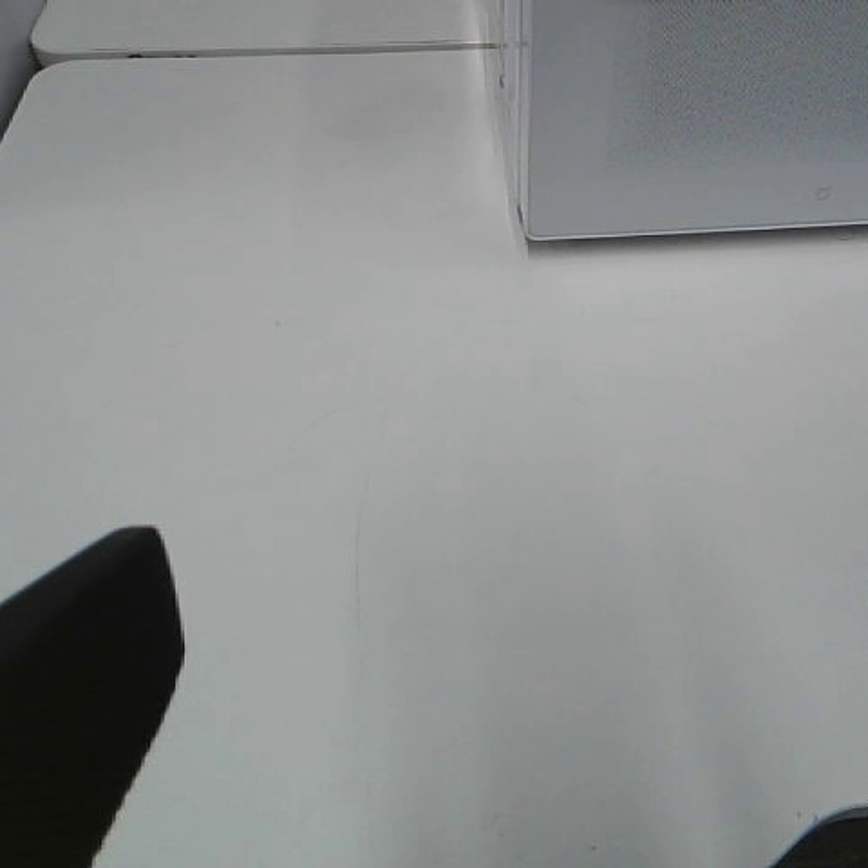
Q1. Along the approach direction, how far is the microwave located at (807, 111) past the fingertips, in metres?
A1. 0.413 metres

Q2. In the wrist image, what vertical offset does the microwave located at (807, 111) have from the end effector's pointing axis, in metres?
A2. Up 0.043 metres

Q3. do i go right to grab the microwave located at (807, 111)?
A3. Yes

